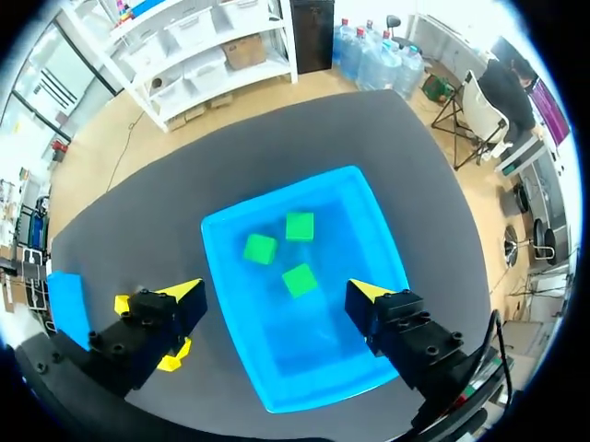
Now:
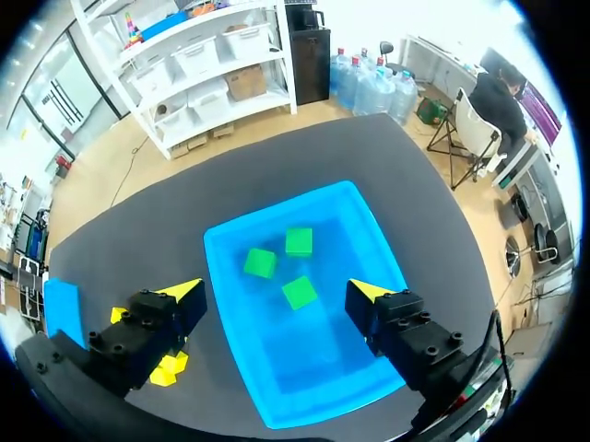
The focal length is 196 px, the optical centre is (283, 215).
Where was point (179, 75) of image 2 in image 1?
[173, 47]
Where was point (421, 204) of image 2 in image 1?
[427, 191]
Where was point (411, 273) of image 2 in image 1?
[411, 261]
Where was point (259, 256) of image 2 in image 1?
[259, 243]
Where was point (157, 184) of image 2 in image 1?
[152, 165]
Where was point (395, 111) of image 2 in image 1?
[400, 85]
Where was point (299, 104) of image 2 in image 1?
[300, 73]
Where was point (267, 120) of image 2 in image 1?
[267, 89]
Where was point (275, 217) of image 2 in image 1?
[275, 205]
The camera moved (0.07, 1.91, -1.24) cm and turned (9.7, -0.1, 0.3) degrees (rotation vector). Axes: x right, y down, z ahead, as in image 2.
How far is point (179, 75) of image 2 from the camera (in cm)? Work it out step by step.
In image 1: (173, 47)
Lens distortion: too large to triangulate
Estimated depth ≈ 96.1 cm
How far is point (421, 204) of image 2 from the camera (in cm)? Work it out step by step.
In image 1: (427, 191)
Lens distortion: too large to triangulate
Estimated depth ≈ 25.6 cm
